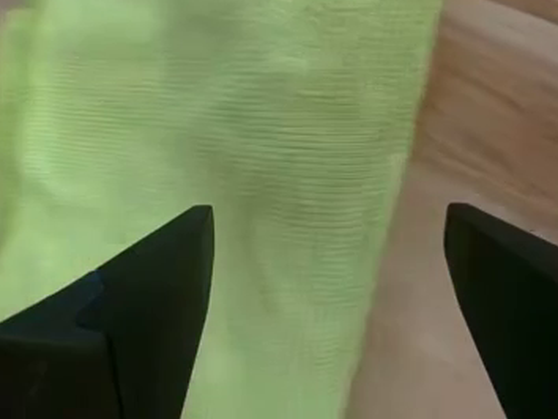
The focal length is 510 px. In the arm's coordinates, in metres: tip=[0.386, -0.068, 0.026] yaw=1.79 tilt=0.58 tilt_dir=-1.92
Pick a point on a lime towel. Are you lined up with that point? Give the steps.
Lime towel: at (216, 40)
Going straight down, the gripper lands at: (383, 203)
Gap right in the image ≈ -0.049 m
Gap up in the image ≈ 0.045 m
Image right, in the arm's axes = (cos(yaw), sin(yaw)) = (cos(1.79), sin(1.79)) = (-0.217, 0.976)
Image up, in the arm's axes = (-sin(yaw), cos(yaw)) = (-0.976, -0.217)
Move = gap right · image right + gap up · image up = -0.049 · (-0.217, 0.976) + 0.045 · (-0.976, -0.217) = (-0.033, -0.058) m
New position = tip + move = (0.386, -0.068) + (-0.033, -0.058) = (0.353, -0.126) m
Length of the move = √((-0.033)² + (-0.058)²) = 0.067 m
Lined up (within 0.02 m)? 0.067 ≥ 0.02, so no
